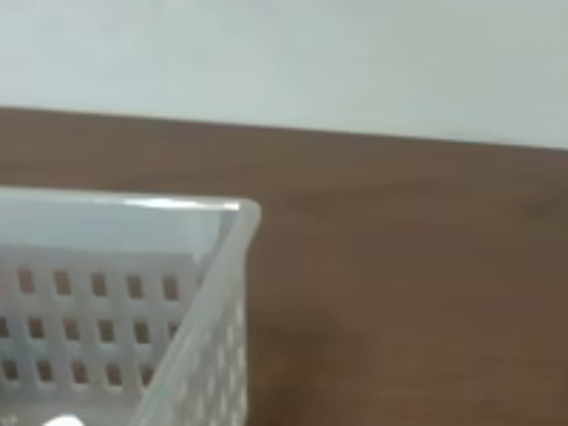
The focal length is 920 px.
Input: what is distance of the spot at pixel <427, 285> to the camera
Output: 45.5 centimeters
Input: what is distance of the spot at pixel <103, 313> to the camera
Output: 37.6 centimeters
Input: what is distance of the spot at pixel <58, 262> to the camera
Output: 37.1 centimeters
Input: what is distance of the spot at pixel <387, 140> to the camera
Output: 61.4 centimeters
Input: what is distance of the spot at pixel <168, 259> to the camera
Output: 35.9 centimeters
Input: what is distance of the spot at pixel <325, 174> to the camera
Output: 57.3 centimeters
